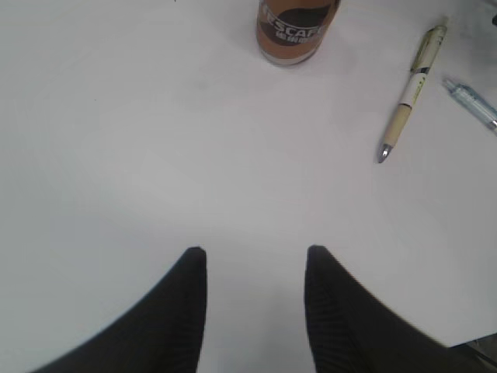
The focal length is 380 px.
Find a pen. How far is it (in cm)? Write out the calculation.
Pixel: (433, 38)
Edge pixels: (379, 161), (441, 21)
Size in the image = sqrt((441 - 379)**2 + (161 - 21)**2) = 153 px
Real size ~ 14.4 cm
Distance = focal length * real size / size in the image = 380 * 14.4 / 153 = 35.8 cm
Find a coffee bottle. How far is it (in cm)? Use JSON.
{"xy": [292, 26], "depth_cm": 27.2}
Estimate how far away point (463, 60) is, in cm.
35.2
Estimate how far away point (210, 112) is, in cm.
32.9
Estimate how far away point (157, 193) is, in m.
0.315
